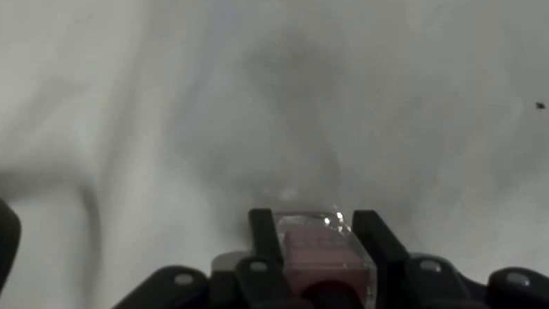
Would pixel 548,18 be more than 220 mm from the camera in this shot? No.
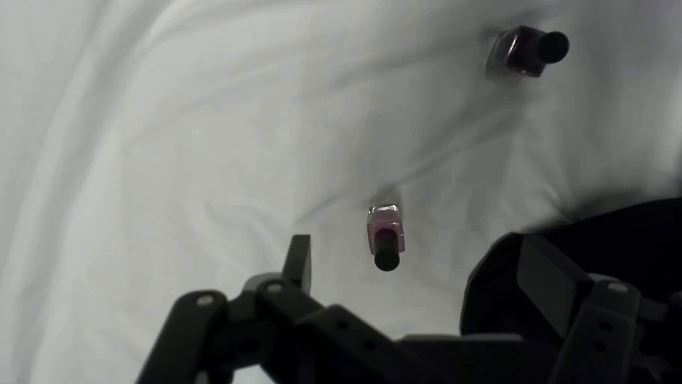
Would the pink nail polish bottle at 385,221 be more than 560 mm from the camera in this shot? No.
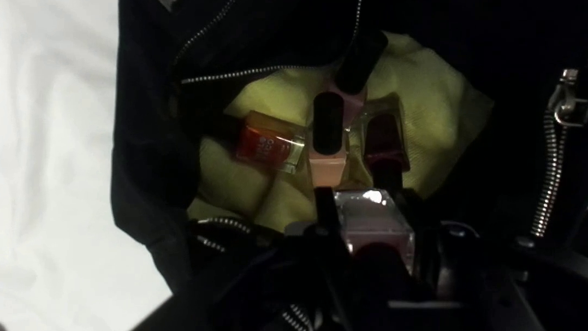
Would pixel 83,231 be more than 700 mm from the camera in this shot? No.
